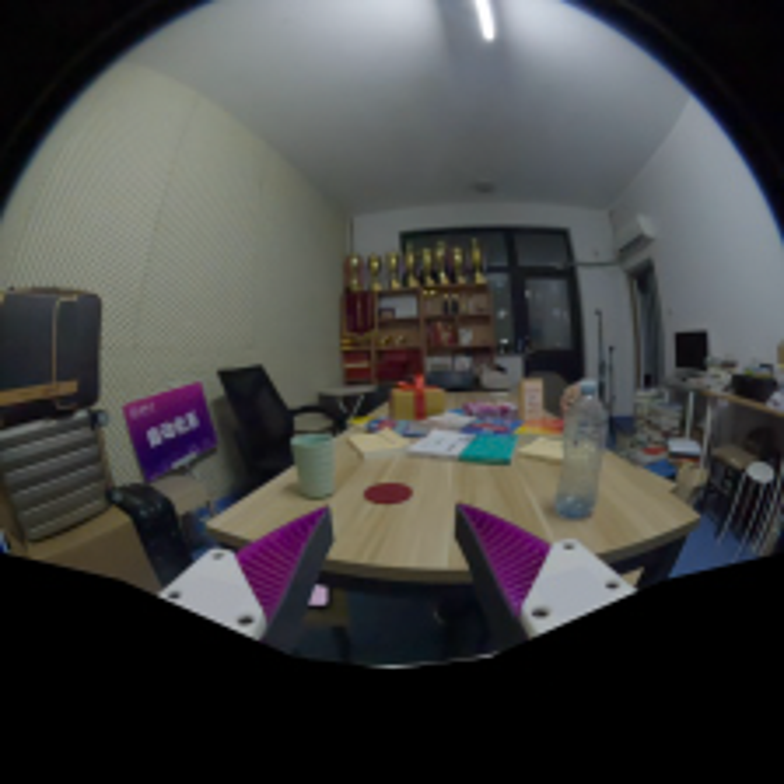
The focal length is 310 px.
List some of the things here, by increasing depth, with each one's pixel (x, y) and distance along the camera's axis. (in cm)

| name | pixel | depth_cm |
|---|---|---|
| clear plastic bottle | [586, 425] | 37.2 |
| light green cup | [313, 453] | 52.3 |
| dark red round coaster | [383, 491] | 57.2 |
| teal book | [495, 449] | 74.4 |
| yellow gift box | [414, 400] | 117.2 |
| purple sign | [173, 428] | 135.3 |
| black office chair | [264, 432] | 172.0 |

